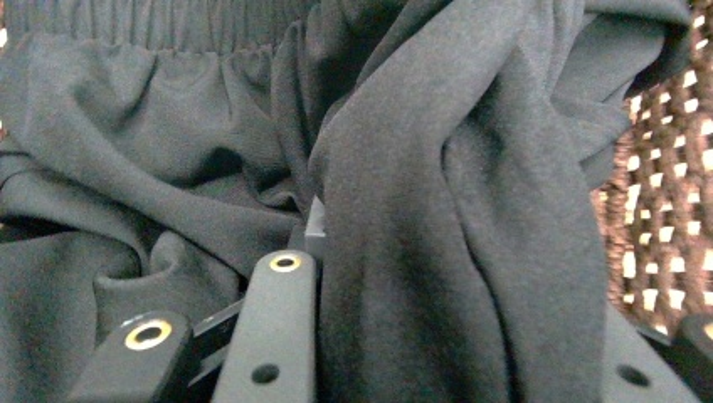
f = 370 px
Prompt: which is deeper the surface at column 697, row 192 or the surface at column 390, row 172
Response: The surface at column 697, row 192

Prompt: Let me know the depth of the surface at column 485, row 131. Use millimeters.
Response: Approx. 71 mm

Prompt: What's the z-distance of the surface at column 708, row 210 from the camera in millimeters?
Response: Approx. 187 mm

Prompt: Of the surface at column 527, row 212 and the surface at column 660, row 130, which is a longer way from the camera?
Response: The surface at column 660, row 130

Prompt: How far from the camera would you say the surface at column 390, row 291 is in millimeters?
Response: Approx. 63 mm

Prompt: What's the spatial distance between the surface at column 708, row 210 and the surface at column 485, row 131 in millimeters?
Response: Approx. 196 mm

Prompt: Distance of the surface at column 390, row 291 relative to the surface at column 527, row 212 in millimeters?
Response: Approx. 27 mm

